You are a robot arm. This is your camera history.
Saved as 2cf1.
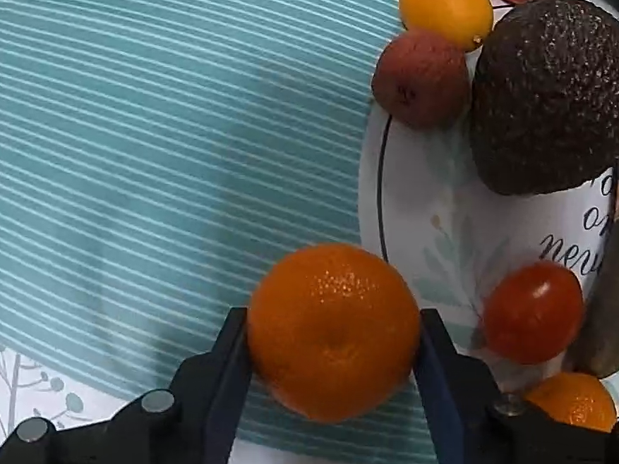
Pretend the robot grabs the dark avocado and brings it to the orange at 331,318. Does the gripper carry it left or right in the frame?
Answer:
left
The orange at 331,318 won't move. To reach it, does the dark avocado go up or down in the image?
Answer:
down
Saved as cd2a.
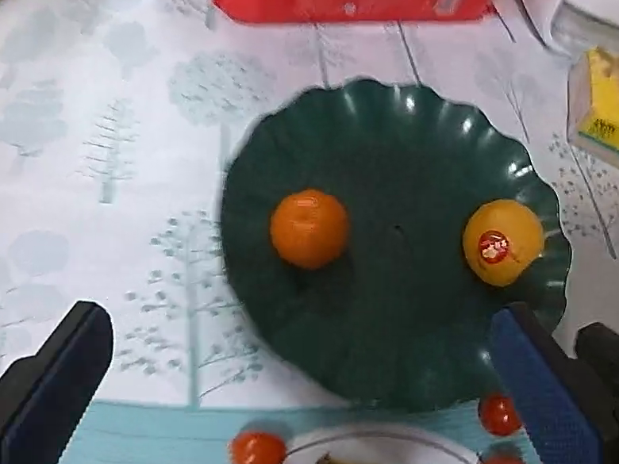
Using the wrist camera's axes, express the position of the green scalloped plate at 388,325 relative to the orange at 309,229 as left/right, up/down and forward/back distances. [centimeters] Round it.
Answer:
right: 5 cm, down: 6 cm, forward: 1 cm
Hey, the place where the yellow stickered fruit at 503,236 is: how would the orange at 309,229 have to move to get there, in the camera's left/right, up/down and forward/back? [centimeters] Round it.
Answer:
right: 12 cm, down: 1 cm, forward: 0 cm
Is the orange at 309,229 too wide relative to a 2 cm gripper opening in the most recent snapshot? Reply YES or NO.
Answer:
YES
